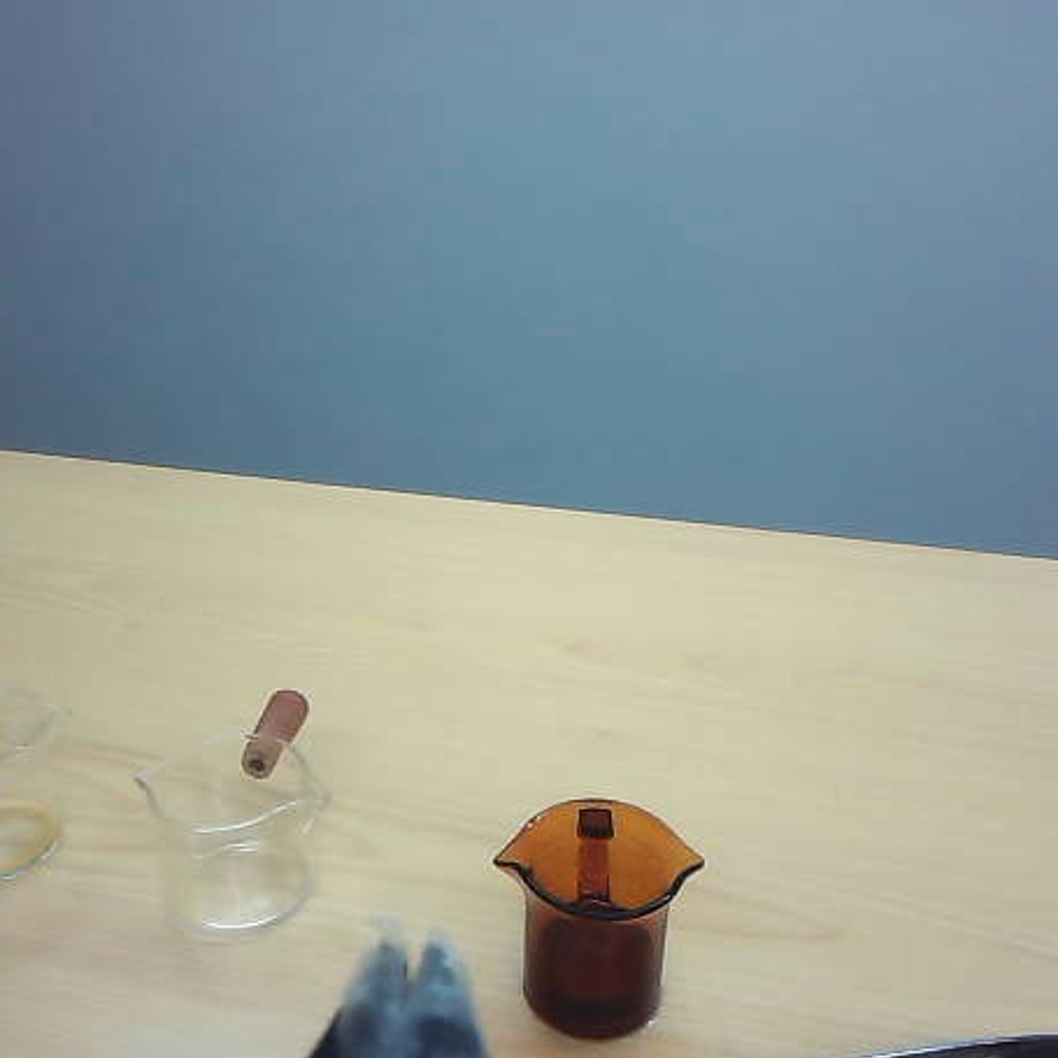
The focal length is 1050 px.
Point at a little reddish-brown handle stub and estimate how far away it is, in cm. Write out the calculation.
Pixel: (284, 710)
Opposite edges: (251, 773), (297, 692)
Apparent size = sqrt((297 - 251)^2 + (773 - 692)^2) = 93 px
Physical size: about 4.3 cm
Depth = focal length * physical size / apparent size = 1050 * 4.3 / 93 = 48.5 cm
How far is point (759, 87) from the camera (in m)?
0.793
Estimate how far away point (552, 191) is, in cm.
84.7
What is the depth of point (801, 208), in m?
0.822
